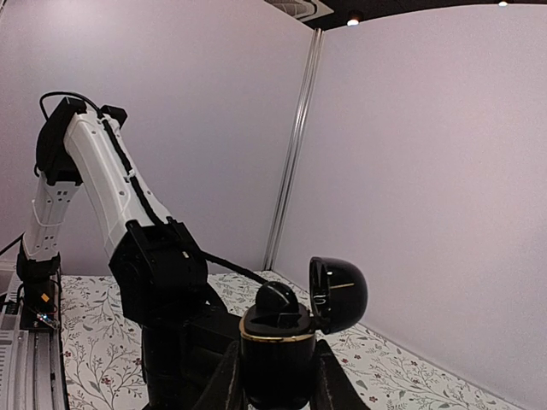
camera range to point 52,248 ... 16.1in
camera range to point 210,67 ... 31.0in
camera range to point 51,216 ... 14.3in
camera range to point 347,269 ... 3.0in
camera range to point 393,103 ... 29.5in
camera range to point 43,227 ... 14.3in
